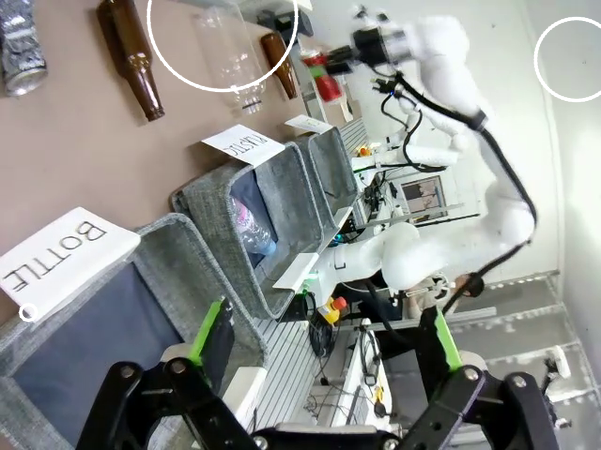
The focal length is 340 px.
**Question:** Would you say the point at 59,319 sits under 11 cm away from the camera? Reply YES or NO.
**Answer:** NO

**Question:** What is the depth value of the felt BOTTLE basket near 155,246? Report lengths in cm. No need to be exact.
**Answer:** 39 cm

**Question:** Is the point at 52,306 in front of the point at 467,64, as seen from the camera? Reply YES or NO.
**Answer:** YES

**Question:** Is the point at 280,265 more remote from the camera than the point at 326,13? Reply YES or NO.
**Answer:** NO

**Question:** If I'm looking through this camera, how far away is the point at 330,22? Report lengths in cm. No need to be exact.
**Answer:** 288 cm

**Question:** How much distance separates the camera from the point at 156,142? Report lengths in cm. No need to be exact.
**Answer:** 46 cm

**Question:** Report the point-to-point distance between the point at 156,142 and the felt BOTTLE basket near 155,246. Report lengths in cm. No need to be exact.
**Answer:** 18 cm

